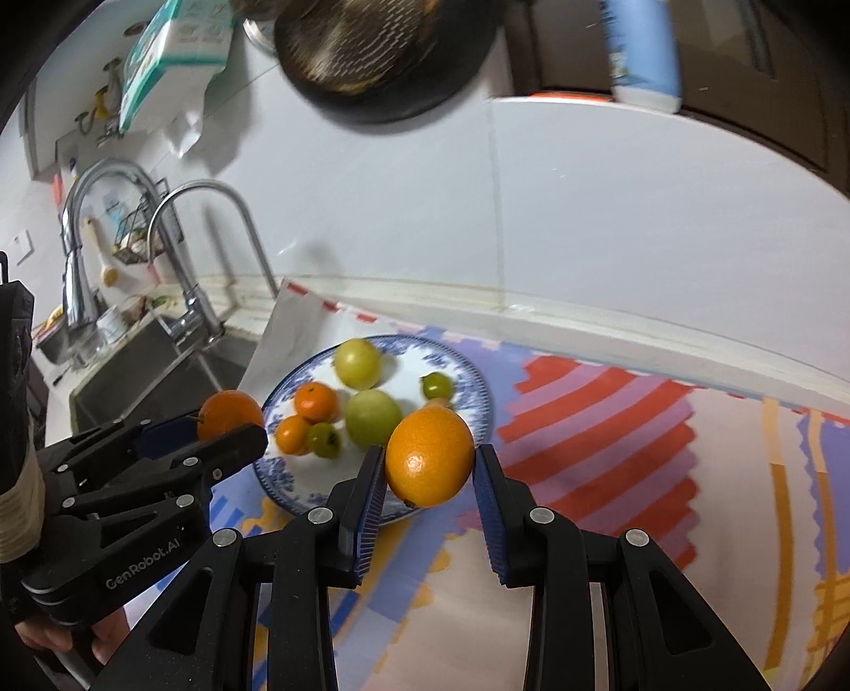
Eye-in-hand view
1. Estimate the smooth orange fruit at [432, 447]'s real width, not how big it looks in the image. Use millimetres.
about 31mm
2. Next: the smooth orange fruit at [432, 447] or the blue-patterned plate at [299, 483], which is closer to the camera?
the smooth orange fruit
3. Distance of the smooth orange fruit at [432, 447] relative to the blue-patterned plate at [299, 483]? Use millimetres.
about 183mm
